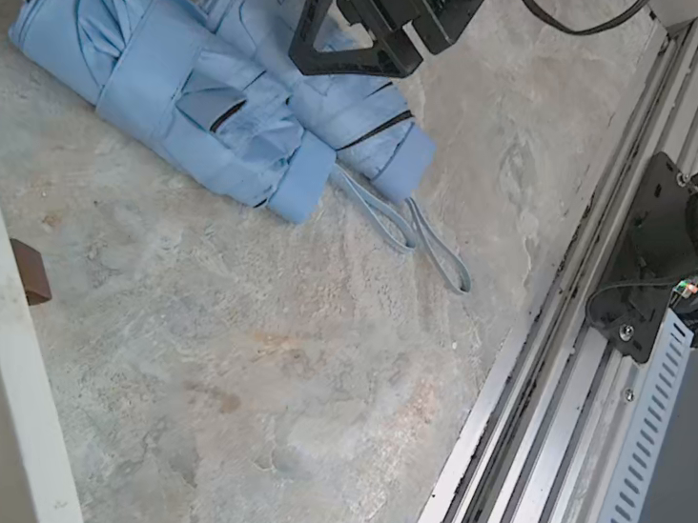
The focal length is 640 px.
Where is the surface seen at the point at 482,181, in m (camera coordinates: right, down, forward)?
(0.105, -0.057, 0.492)

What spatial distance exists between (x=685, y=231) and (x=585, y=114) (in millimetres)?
146

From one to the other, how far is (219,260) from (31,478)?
0.151 m

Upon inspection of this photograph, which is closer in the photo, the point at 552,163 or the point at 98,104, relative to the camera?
the point at 98,104

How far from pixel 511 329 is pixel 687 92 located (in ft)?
1.158

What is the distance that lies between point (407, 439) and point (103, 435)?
0.171m

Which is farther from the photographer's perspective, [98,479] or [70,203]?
[70,203]

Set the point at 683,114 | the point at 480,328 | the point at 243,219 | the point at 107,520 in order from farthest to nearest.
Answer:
1. the point at 683,114
2. the point at 480,328
3. the point at 243,219
4. the point at 107,520

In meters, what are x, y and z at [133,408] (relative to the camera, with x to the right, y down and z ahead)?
(-0.104, 0.071, 0.356)

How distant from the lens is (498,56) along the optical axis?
0.531 meters

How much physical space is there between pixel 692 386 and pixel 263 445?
385mm

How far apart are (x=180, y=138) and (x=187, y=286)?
0.074 meters

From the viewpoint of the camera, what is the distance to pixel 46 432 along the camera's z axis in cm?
27.7

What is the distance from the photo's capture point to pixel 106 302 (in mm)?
364

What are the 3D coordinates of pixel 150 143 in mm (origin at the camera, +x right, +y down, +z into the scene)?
(-99, -57, 378)

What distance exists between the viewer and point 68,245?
364 mm

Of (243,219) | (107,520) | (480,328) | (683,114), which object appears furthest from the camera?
(683,114)

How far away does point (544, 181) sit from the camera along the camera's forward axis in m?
0.518

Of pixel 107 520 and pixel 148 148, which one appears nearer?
pixel 107 520

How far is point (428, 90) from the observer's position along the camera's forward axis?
49.0 cm

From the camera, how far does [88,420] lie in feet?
1.135

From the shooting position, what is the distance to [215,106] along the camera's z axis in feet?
1.215

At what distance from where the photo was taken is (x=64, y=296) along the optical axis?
35.6 centimetres
